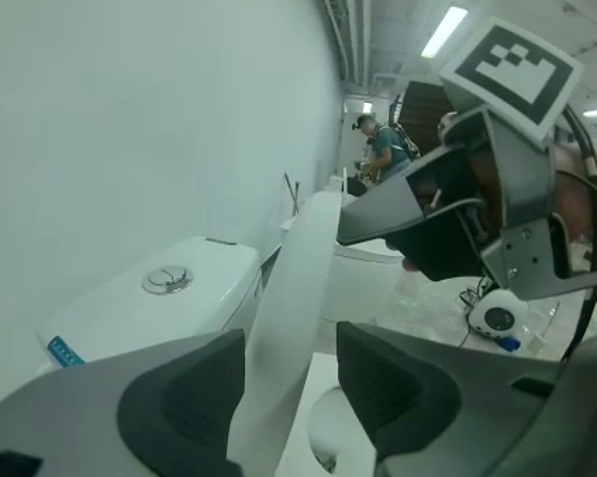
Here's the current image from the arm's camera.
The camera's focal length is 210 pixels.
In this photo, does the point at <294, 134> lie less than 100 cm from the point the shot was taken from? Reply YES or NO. NO.
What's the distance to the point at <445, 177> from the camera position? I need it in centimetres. 10.5 cm.
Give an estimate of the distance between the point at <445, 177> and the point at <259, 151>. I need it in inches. 44.9 in.
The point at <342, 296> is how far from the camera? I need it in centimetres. 107.4 cm.
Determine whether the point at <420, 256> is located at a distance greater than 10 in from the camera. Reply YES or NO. NO.
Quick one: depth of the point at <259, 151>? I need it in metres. 1.110 m.
